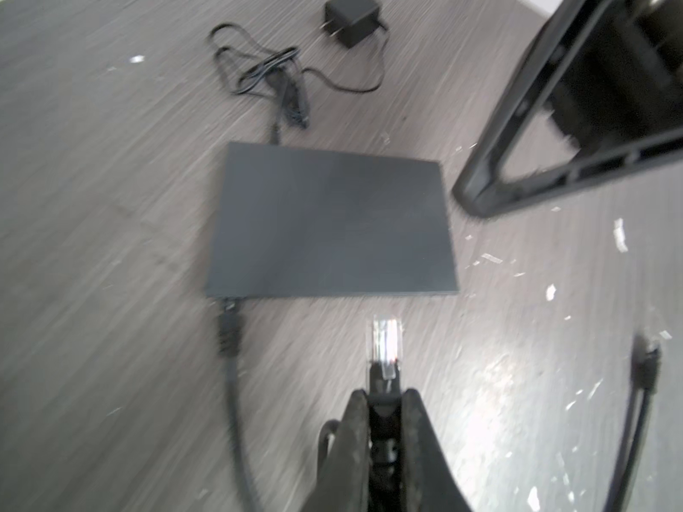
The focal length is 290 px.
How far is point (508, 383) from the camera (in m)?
0.208
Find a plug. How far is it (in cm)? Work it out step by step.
Position in the image: (351, 16)
Endpoints: (323, 24), (379, 24)
Size in the image = 379 - 323 = 56 px
Actual size: about 5.8 cm
Depth = focal length * actual size / size in the image = 290 * 5.8 / 56 = 30.0 cm
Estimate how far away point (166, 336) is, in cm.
17.2
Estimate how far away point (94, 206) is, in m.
0.189
